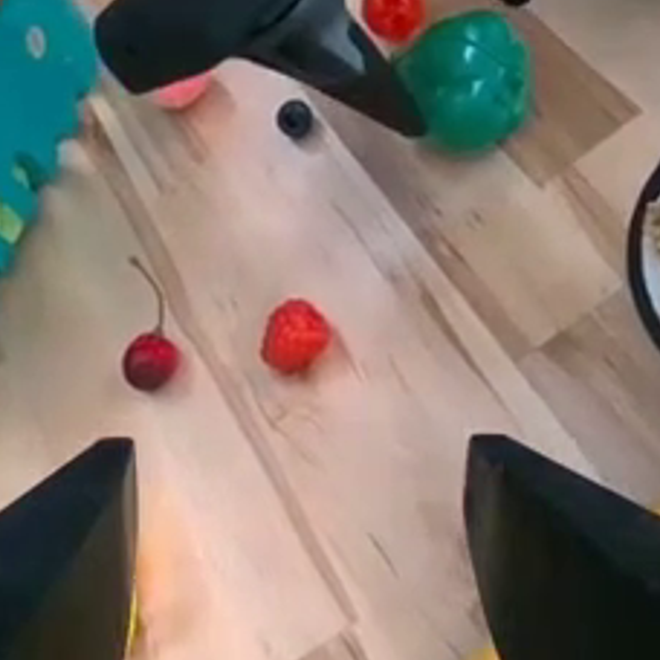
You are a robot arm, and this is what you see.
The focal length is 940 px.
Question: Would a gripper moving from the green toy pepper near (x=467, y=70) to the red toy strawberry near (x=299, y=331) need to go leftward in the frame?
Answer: yes

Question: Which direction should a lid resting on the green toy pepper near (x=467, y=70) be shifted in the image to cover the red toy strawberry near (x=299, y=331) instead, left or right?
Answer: left

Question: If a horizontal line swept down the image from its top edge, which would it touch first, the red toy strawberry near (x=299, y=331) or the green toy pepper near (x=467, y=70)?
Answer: the green toy pepper

